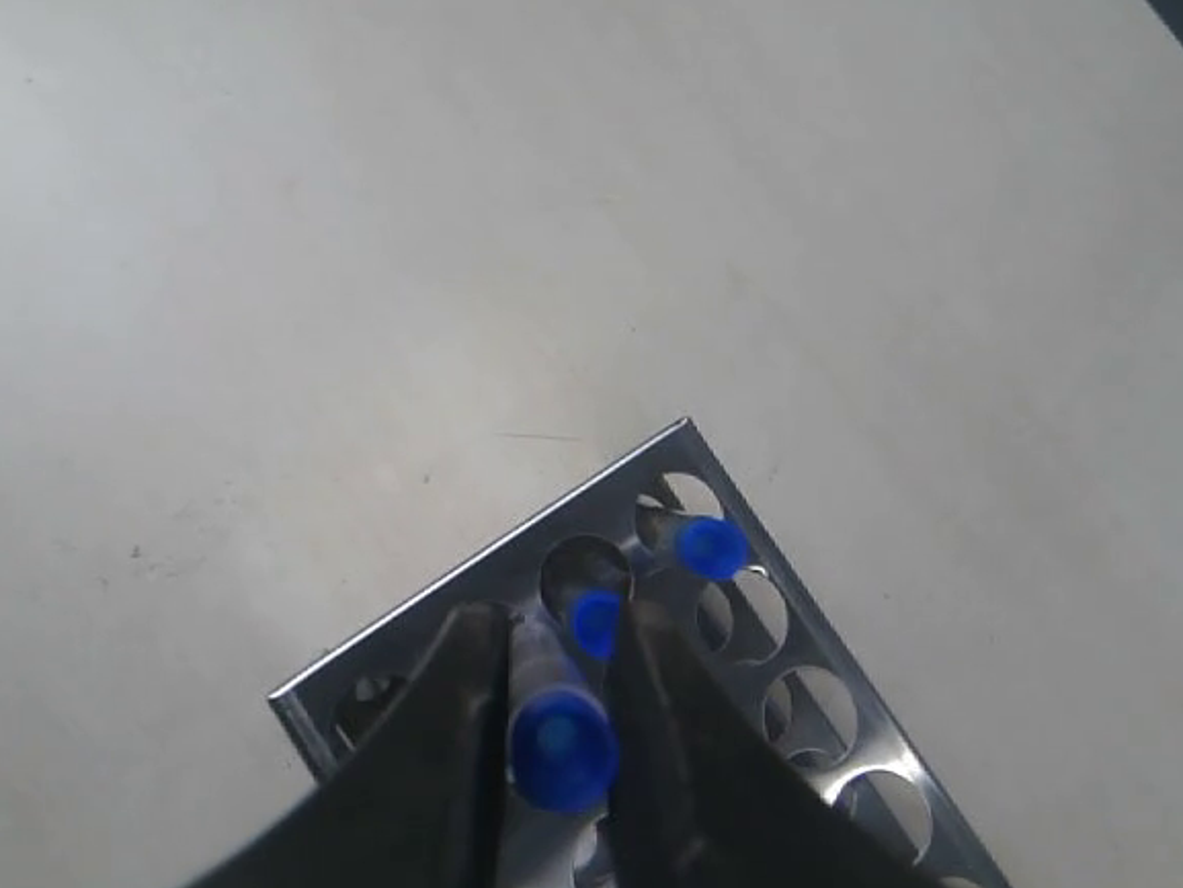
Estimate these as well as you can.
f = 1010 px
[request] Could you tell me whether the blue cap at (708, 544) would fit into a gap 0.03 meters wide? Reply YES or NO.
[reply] YES.
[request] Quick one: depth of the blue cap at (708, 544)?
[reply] Looks like 188 millimeters.
